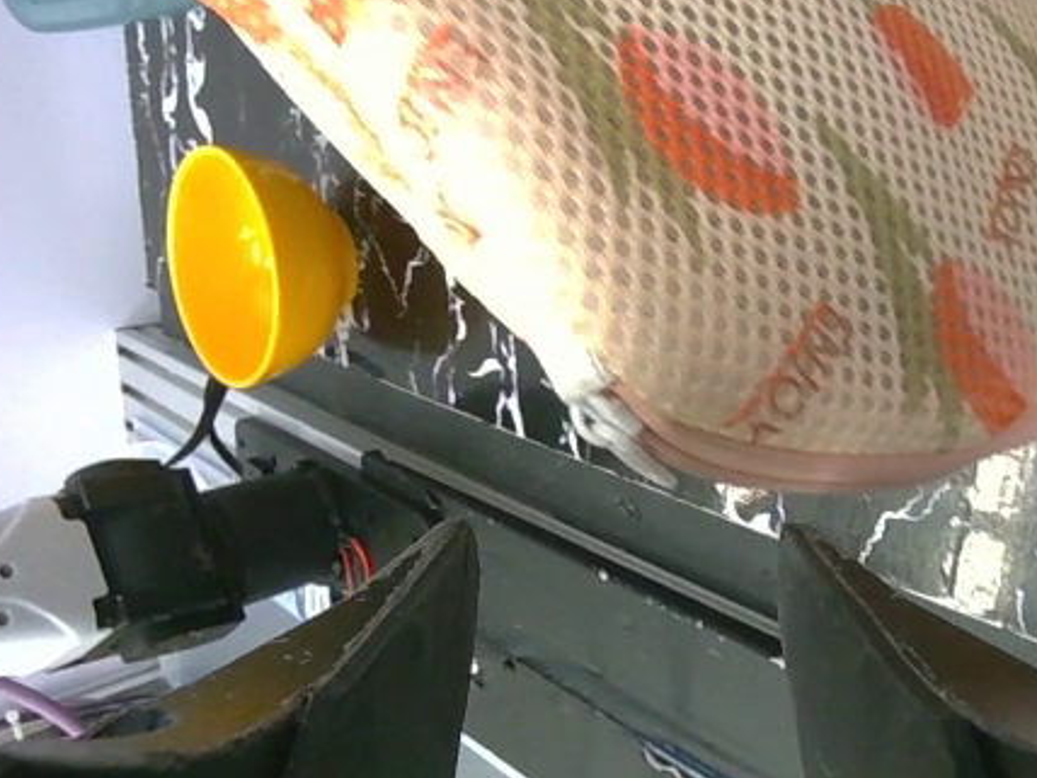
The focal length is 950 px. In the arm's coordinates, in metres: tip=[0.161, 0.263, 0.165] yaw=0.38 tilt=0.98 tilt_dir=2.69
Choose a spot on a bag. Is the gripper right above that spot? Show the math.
Bag: at (759, 115)
Spot straight below the gripper: (1027, 406)
Gap right in the image ≈ 0.027 m, after correcting for the viewing angle (in raw pixels, the point is left of the landing spot)
Gap up in the image ≈ 0.062 m
Image right, in the arm's axes = (cos(yaw), sin(yaw)) = (cos(0.38), sin(0.38)) = (0.929, 0.371)
Image up, in the arm's axes = (-sin(yaw), cos(yaw)) = (-0.371, 0.929)
Move = gap right × image right + gap up × image up = 0.027 × (0.929, 0.371) + 0.062 × (-0.371, 0.929) = (0.002, 0.068) m
Target = tip + move = (0.161, 0.263) + (0.002, 0.068) = (0.163, 0.331) m
Distance to move = √(0.002² + 0.068²) = 0.068 m
Lined up (within 0.02 m)? 0.068 ≥ 0.02, so no
